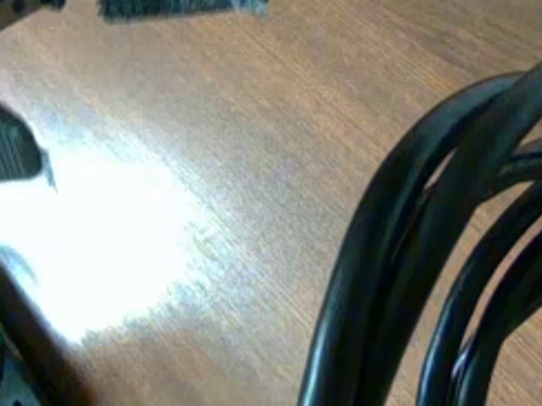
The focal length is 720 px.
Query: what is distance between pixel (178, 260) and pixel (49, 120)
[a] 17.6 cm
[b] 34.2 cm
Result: [a] 17.6 cm
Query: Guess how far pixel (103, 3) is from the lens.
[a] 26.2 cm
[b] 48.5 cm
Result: [a] 26.2 cm
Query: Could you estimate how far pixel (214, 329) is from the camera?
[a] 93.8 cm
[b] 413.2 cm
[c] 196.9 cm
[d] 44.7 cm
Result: [d] 44.7 cm
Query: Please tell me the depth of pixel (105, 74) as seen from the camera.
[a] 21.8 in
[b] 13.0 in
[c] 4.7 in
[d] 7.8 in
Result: [a] 21.8 in
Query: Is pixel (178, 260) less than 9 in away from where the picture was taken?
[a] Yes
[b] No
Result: [b] No
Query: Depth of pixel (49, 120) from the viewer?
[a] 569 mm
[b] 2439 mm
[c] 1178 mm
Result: [a] 569 mm
